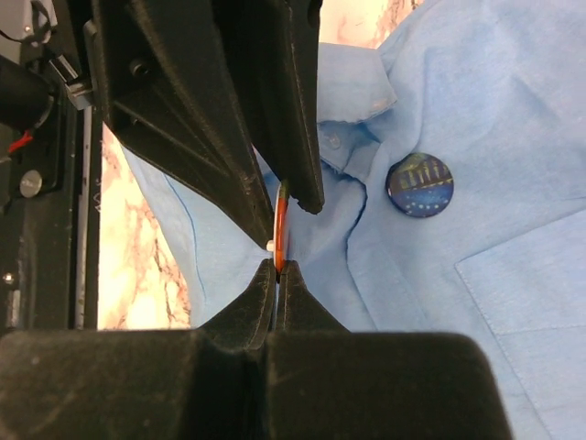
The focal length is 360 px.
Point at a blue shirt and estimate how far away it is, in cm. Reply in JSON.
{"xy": [474, 84], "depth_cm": 23.3}
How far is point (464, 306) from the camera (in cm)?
21.1
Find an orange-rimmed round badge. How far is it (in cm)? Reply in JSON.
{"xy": [277, 245], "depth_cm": 13.5}
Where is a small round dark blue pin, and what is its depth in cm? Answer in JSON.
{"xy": [419, 182], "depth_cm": 23.0}
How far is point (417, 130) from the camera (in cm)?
22.7
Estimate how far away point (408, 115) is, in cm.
22.4
